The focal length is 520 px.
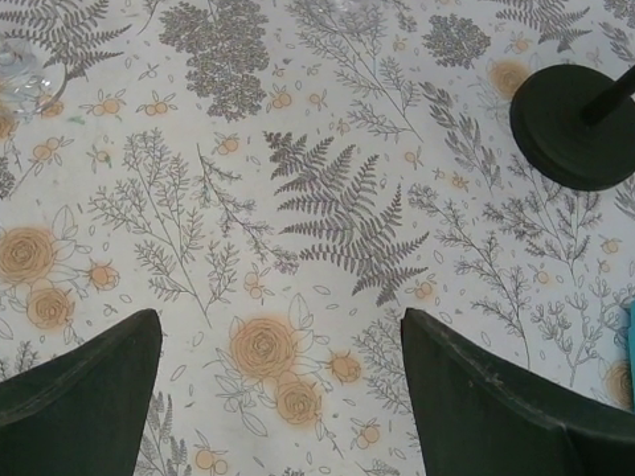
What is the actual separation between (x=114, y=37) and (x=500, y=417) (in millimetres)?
419

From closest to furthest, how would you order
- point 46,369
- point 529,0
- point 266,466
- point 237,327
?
point 46,369
point 266,466
point 237,327
point 529,0

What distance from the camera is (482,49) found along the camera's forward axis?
0.469 m

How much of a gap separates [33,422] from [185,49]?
1.279 feet

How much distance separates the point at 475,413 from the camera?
0.094 metres

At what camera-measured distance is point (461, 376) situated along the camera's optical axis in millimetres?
101

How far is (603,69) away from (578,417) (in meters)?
0.500

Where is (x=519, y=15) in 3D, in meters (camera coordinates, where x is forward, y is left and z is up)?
(0.492, -0.184, 0.204)

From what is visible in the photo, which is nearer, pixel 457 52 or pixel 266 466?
pixel 266 466

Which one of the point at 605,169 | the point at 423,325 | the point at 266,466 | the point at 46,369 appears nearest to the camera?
the point at 46,369

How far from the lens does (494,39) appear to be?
476 millimetres

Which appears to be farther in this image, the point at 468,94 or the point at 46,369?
the point at 468,94

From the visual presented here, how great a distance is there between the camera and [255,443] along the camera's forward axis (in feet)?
1.048

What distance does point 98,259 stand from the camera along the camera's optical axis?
1.121 ft

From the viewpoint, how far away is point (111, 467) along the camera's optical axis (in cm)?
10.5

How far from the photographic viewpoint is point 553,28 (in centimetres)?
49.5

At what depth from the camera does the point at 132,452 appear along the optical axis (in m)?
0.121

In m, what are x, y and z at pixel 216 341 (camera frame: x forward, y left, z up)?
(0.337, 0.067, -0.068)

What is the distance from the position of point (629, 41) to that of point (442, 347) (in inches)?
20.28

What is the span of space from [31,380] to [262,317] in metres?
0.262

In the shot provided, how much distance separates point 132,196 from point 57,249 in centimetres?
6.2

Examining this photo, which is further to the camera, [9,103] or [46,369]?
[9,103]

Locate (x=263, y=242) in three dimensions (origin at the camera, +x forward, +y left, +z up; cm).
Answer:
(36.8, 3.8, -0.4)
